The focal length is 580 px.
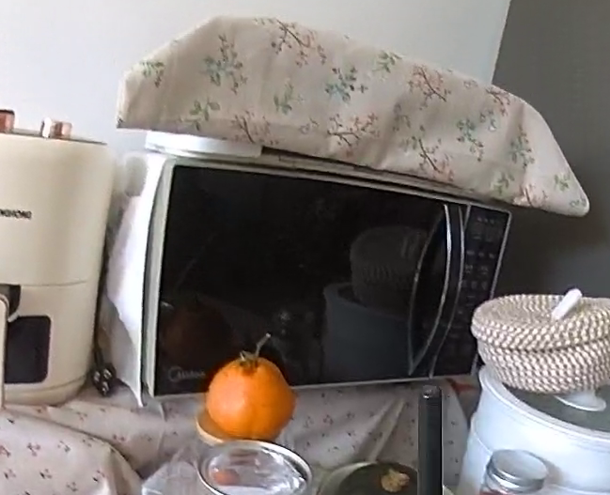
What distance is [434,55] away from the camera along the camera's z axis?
3.498ft

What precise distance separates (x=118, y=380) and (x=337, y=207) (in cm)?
33.6

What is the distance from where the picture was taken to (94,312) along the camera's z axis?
659mm

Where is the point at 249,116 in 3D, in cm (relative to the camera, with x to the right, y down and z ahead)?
(-5.5, -12.6, 53.9)

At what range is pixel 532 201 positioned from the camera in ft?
2.385

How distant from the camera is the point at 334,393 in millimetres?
753

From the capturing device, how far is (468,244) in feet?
2.423

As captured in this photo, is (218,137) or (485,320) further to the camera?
(485,320)

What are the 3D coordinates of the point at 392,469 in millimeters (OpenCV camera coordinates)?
(81, 212, 520)

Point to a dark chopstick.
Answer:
(430, 462)

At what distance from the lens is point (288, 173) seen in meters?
0.611

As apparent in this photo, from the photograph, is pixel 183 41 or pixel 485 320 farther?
pixel 485 320

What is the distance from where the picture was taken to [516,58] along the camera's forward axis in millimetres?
1039

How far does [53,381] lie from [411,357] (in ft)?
1.508

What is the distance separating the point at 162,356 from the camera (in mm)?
588

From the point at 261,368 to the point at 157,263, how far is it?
156 millimetres

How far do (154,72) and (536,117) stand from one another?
491mm

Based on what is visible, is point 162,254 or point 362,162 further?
point 362,162
